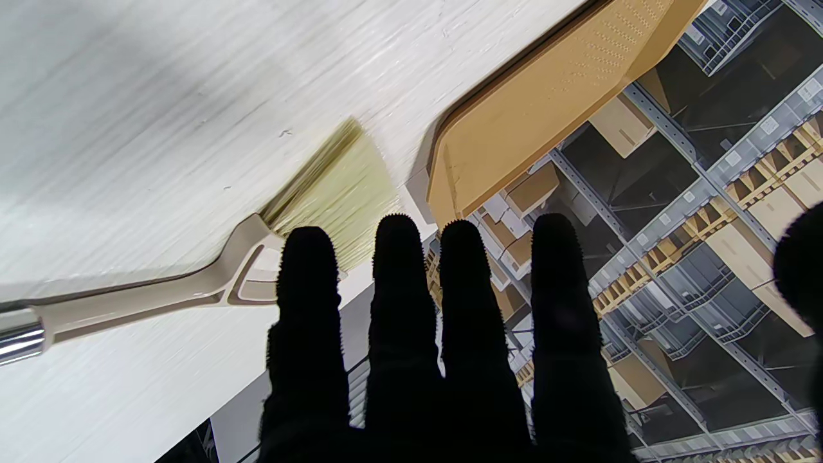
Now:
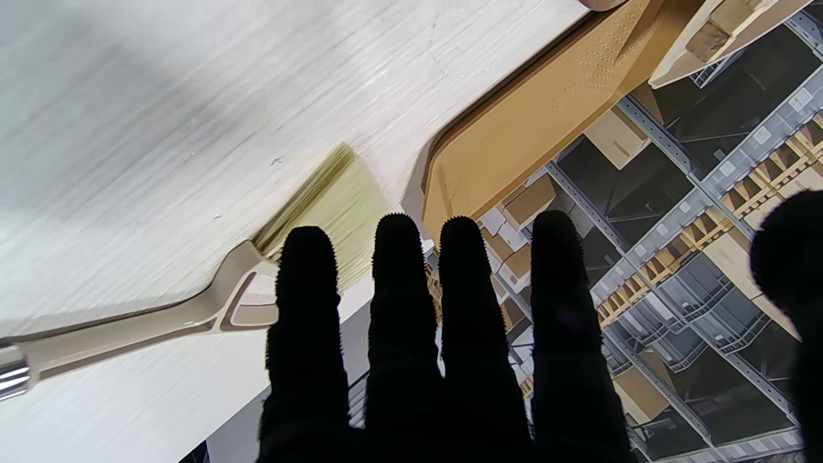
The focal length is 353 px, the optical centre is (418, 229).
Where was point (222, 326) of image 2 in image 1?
[230, 300]
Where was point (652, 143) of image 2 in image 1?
[658, 131]
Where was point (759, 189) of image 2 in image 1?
[764, 180]
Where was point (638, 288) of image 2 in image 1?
[639, 277]
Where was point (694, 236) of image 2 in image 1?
[697, 226]
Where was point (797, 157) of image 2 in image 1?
[804, 148]
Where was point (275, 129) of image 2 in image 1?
[285, 99]
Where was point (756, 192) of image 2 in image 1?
[761, 183]
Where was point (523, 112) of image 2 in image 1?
[529, 94]
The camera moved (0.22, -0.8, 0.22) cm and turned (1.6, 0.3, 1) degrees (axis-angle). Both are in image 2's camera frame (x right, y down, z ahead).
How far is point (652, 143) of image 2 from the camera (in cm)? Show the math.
Match in image 1: (658, 131)
Lens distortion: small
With the camera's turn undone = (658, 131) rotated by (-1.6, -0.3, -1) degrees = (652, 138)
Disparity in y = 138 − 143 = -5 px, too small to triangulate
Depth by eye ≈ 58.5 cm
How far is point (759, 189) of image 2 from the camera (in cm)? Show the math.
Match in image 1: (764, 180)
Lens distortion: small
With the camera's turn undone = (764, 180) rotated by (-1.6, -0.3, -1) degrees = (758, 184)
Disparity in y = 184 − 189 = -5 px, too small to triangulate
Depth by eye ≈ 53.1 cm
